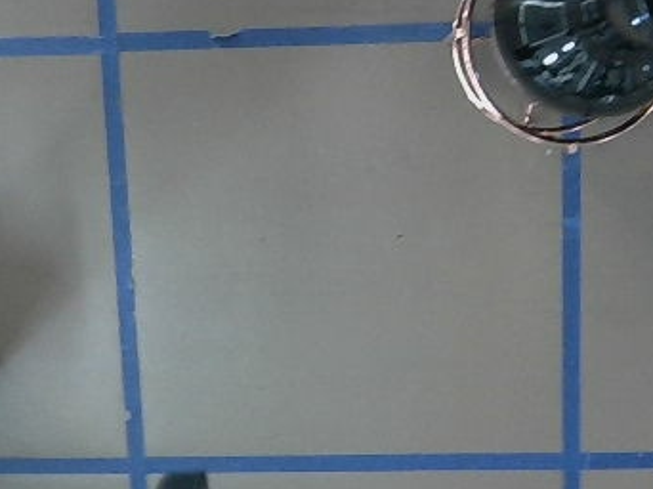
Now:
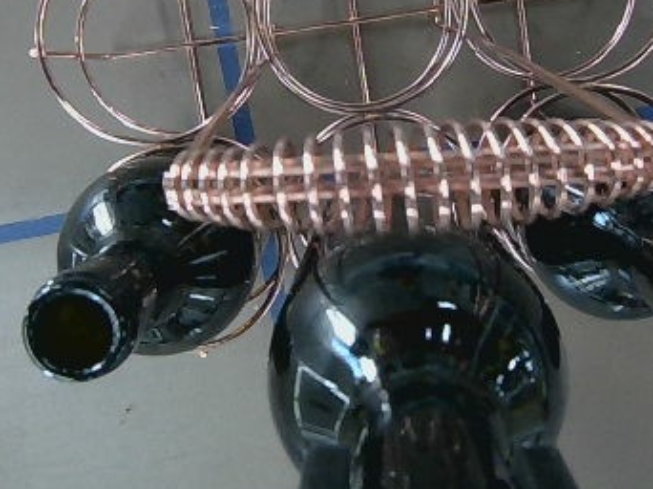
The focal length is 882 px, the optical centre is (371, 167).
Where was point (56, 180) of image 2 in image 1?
out of view
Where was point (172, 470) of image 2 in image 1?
[430, 306]
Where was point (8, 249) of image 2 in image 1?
[309, 52]
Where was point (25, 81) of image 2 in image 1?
out of view
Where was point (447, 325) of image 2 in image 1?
out of view
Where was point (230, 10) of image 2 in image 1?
out of view
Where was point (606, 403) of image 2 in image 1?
out of view
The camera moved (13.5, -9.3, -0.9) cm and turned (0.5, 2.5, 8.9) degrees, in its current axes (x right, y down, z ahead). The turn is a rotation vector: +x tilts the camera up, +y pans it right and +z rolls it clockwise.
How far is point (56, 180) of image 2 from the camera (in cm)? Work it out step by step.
In image 1: out of view, so can't triangulate
Estimated depth ≈ 47.3 cm
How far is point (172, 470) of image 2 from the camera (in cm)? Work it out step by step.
In image 1: (430, 306)
Lens distortion: small
Corrected for the turn = (430, 306) rotated by (-0.5, -2.5, -8.9) degrees = (413, 306)
Parallax in x = 413 − 172 = 241 px
Pixels from centre = 413 − 371 = 42 px
Depth = (focal length × move right − pixels from centre × move ahead) / parallax = (882 × 13.5 − 42 × (-0.9)) / 241 = (11907 − (-37.8)) / 241 = 11944.8 / 241 = 49.6 cm
